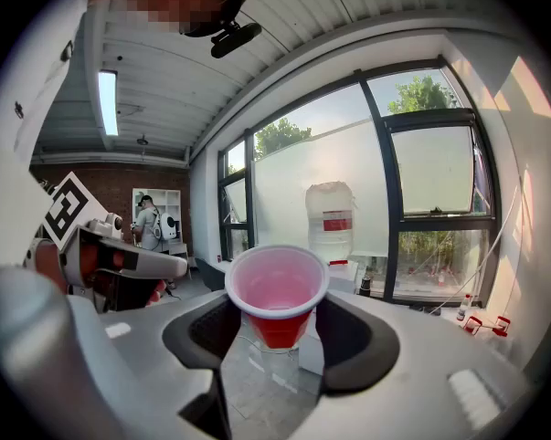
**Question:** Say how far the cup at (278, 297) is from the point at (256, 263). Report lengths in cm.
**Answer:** 3.9 centimetres.

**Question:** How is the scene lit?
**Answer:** Daylight comes through the large windows, and a ceiling light is on at the left.

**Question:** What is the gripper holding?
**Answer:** It is holding a red cup with a pale interior.

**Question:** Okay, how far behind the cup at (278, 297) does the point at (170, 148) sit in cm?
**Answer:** 249.6 centimetres.

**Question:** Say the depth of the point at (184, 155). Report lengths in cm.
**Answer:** 291.9 centimetres.

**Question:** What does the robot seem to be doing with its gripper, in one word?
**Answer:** Grasping

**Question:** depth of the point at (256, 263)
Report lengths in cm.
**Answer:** 11.7 centimetres.

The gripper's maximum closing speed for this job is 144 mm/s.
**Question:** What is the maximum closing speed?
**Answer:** The maximum closing speed is 144 mm/s.

